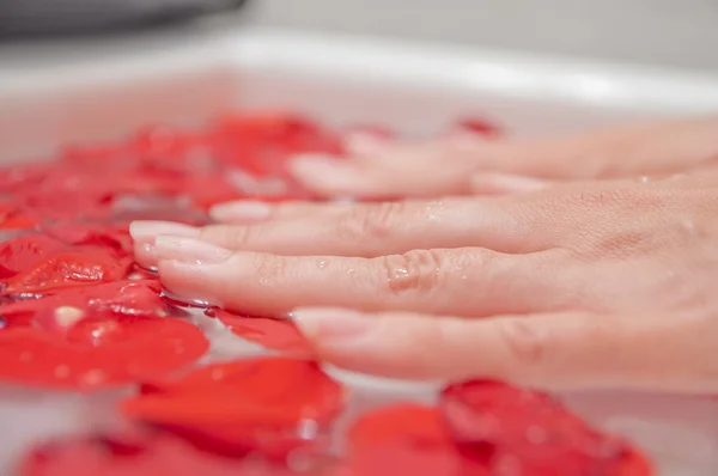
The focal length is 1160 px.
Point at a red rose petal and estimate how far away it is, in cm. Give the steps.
Location: (243, 406)
Edges: (121, 408), (341, 403)
Size in the image = sqrt((341 - 121)^2 + (408 - 403)^2) = 220 px
Actual size: about 3.7 cm
Distance = focal length * actual size / size in the image = 1160 * 3.7 / 220 = 19.5 cm
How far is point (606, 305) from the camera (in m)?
0.219
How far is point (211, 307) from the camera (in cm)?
22.6
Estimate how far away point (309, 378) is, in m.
0.204
